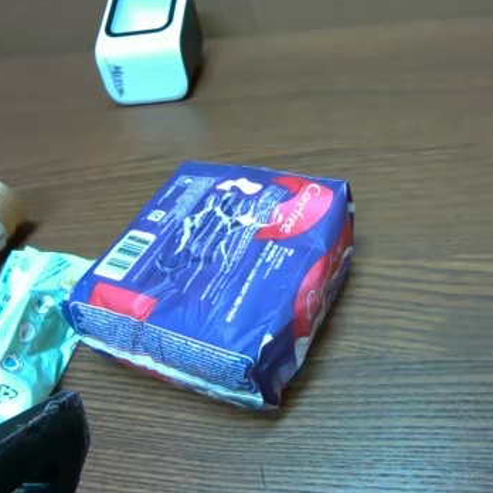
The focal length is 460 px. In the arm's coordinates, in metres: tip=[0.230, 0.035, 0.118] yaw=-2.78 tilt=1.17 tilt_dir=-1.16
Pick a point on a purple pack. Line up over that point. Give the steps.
Purple pack: at (218, 281)
Going straight down, the gripper lands: below the picture
Offset right in the picture ≈ -0.052 m
Offset up in the picture ≈ 0.100 m
Picture right, in the arm's axes = (cos(yaw), sin(yaw)) = (cos(-2.78), sin(-2.78)) = (-0.935, -0.354)
Picture up, in the arm's axes = (-sin(yaw), cos(yaw)) = (0.354, -0.935)
Move = offset right × picture right + offset up × picture up = -0.052 × (-0.935, -0.354) + 0.100 × (0.354, -0.935) = (0.084, -0.075) m
Target = tip + move = (0.230, 0.035) + (0.084, -0.075) = (0.314, -0.040) m
Distance to move = √(0.084² + (-0.075)²) = 0.113 m
Lined up before moving (within 0.02 m)? 0.113 ≥ 0.02, so no
